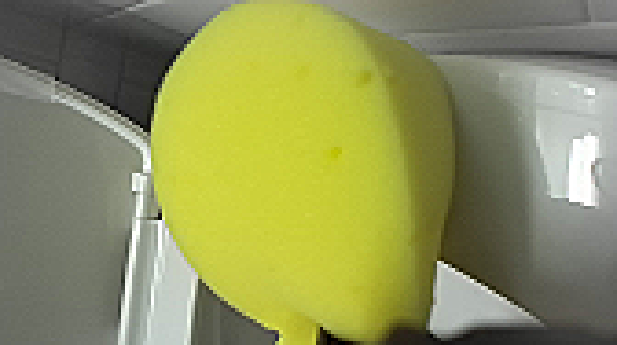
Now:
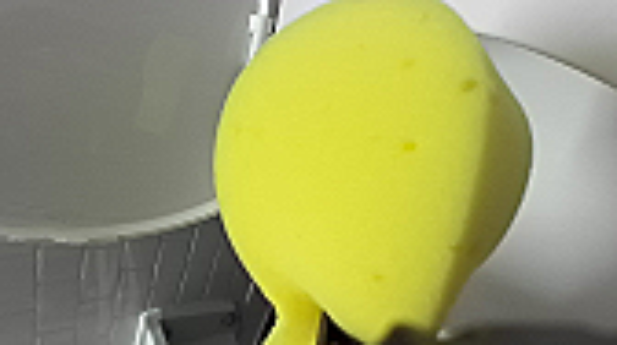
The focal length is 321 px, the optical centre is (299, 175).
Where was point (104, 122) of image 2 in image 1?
out of view
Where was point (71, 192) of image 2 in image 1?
out of view
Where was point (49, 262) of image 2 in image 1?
out of view
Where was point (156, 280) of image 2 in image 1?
out of view
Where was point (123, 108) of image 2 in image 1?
out of view
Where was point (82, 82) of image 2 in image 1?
out of view
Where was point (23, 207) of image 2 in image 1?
out of view
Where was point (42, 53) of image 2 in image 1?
out of view
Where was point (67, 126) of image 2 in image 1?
out of view
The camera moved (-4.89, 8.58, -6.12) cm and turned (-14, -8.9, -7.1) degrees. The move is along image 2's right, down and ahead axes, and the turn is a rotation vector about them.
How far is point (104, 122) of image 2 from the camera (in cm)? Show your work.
Same point in image 1: out of view, so can't triangulate
Depth by eye ≈ 35.8 cm
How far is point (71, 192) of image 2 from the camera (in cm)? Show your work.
Same point in image 1: out of view, so can't triangulate
Depth by eye ≈ 35.9 cm
